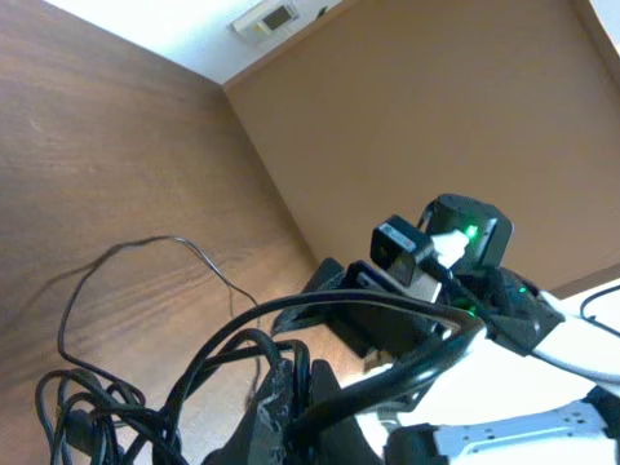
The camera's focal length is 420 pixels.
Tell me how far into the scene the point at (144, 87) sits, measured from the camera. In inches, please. About 26.3 inches from the camera.
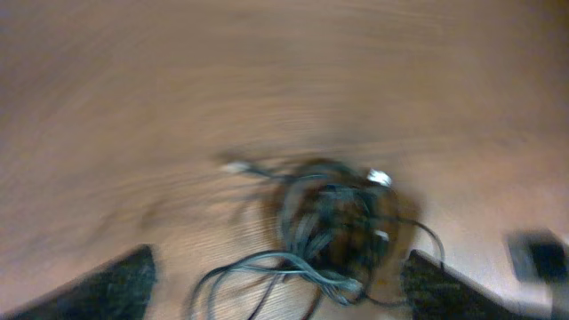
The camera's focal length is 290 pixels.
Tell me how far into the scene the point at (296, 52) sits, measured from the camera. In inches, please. About 10.1 inches from the camera.
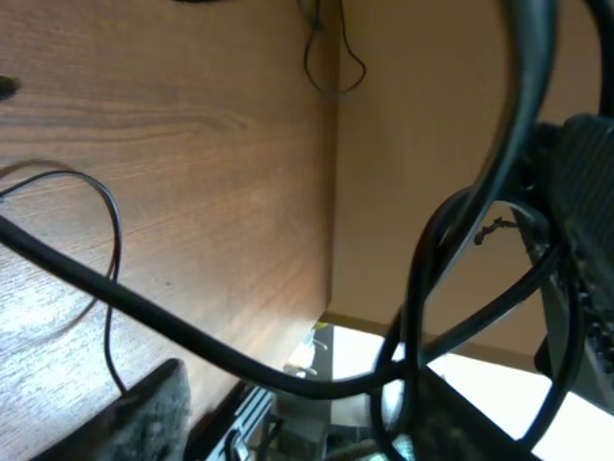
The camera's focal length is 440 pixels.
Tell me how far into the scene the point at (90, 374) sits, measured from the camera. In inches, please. About 12.6 inches from the camera.
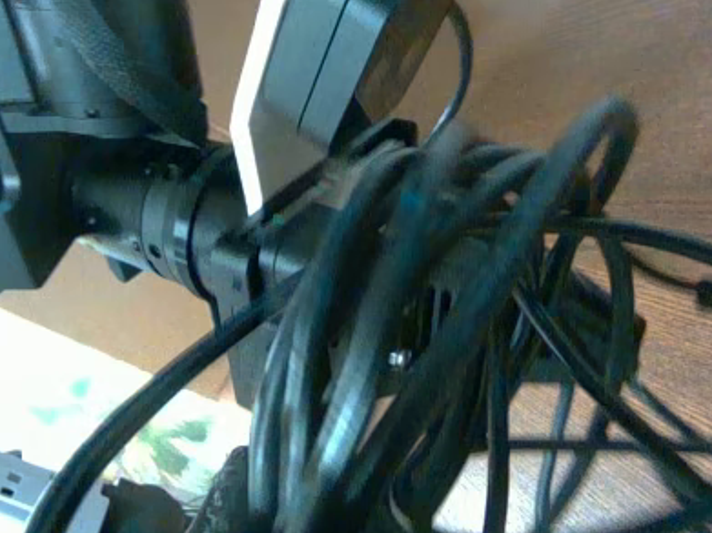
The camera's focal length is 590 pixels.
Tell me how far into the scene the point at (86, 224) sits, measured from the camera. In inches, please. About 8.6 inches from the camera.
